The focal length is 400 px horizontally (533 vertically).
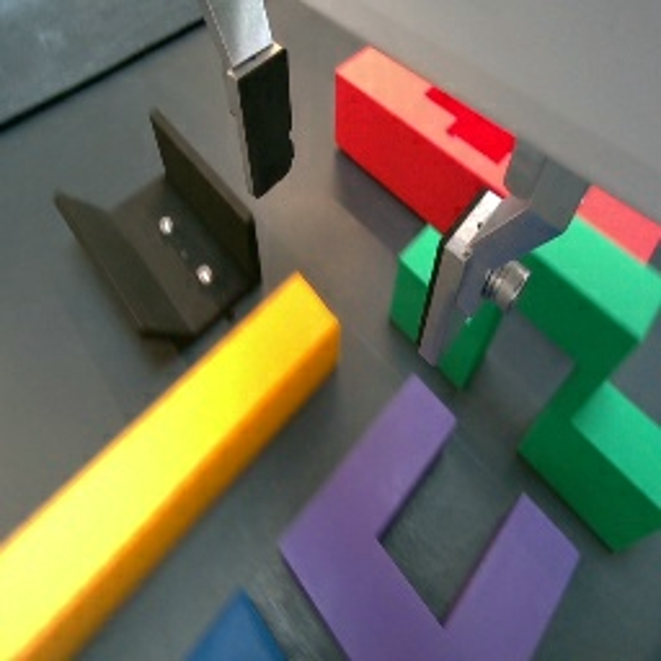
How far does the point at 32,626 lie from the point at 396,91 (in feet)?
1.039

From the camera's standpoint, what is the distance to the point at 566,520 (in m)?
0.220

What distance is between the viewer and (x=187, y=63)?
1.362 feet

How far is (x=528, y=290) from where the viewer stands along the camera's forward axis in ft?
0.596

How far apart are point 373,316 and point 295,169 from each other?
13.0cm

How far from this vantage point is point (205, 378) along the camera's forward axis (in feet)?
0.704

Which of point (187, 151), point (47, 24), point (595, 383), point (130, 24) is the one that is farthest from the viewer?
point (130, 24)

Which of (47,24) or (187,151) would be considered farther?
(47,24)

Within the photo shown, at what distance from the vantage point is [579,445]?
0.198m

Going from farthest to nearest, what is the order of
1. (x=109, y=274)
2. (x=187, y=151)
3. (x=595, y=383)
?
(x=187, y=151), (x=109, y=274), (x=595, y=383)

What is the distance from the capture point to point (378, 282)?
0.954ft

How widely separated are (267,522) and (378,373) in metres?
0.096

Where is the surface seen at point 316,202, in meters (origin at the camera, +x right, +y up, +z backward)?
(-0.006, 0.077, -0.326)

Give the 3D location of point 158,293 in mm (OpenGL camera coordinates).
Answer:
(-110, 19, -270)

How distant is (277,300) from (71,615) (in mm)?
148

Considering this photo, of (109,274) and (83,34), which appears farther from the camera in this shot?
(83,34)

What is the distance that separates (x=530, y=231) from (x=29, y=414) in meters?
0.280

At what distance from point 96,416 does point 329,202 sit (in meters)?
0.202

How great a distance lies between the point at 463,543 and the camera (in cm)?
21.4

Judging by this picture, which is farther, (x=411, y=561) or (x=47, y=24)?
(x=47, y=24)

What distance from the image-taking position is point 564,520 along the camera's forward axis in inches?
8.64

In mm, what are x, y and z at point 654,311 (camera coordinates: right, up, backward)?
(130, 6, -157)

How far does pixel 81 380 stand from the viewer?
25.5cm
